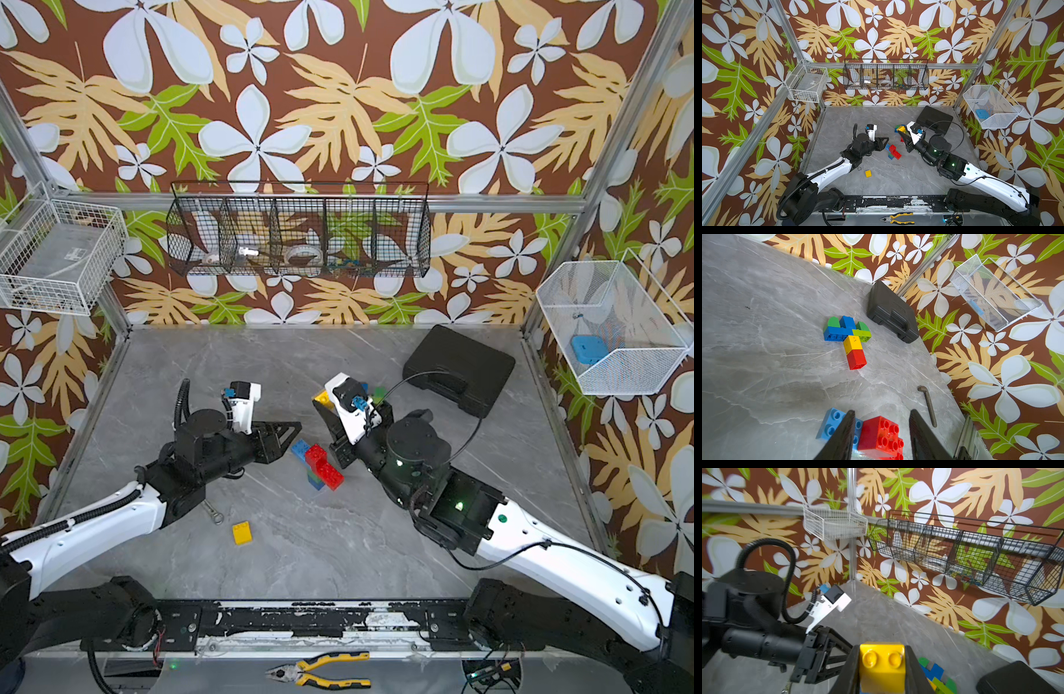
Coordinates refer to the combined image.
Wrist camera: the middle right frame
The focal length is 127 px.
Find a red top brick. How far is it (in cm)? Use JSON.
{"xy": [881, 433], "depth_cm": 14.5}
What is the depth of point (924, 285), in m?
0.728
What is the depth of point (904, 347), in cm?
53.5
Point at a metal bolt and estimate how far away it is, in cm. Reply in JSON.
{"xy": [929, 404], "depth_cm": 44.4}
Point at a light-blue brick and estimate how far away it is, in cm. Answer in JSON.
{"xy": [831, 422], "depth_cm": 15.2}
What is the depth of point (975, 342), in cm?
58.2
